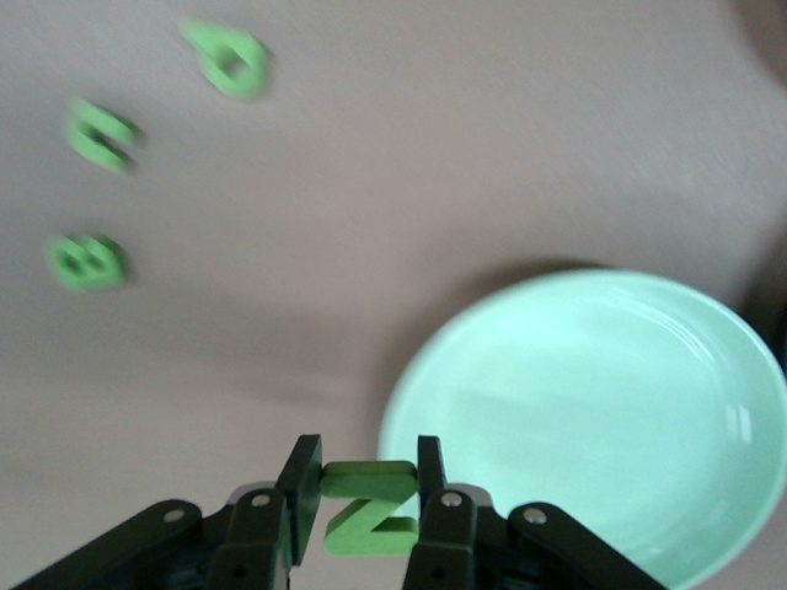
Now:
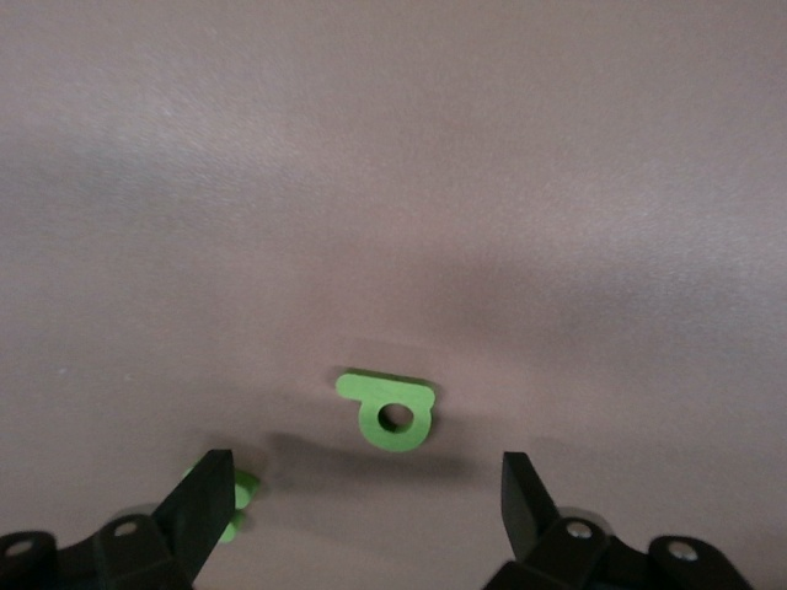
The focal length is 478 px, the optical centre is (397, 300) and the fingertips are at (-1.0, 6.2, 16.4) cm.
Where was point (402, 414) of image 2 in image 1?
[232, 57]
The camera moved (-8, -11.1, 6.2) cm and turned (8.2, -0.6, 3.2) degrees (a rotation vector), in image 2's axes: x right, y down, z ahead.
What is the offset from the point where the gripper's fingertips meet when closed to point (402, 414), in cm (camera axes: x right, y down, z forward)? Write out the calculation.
In image 1: (232, 57)
Lens distortion: small
Without the rotation = (232, 57) rotated by (-8.2, 0.6, -3.2) degrees = (236, 147)
Disparity in y = 147 - 414 = -267 px
Pixels from centre = 147 - 300 = -153 px
Depth = (focal length * move down - pixels from centre * move ahead) / disparity = (478 * (-11.1) - (-153) * 6.2) / (-267) = (-5305.8 - (-948.6)) / (-267) = -4357.2 / (-267) = 16.3 cm
Right of the camera = (x - centre x) * depth / focal length = (402 - 397) * 16.3 / 478 = 0.2 cm
Down from the camera = (y - centre y) * depth / focal length = (414 - 300) * 16.3 / 478 = 3.9 cm
From the fingertips = (right, down, depth) - fingertips = (0.2, 3.9, 16.3) - (-1.0, 6.2, 16.4) = (1.2, -2.3, -0.1) cm
Between the fingers? no
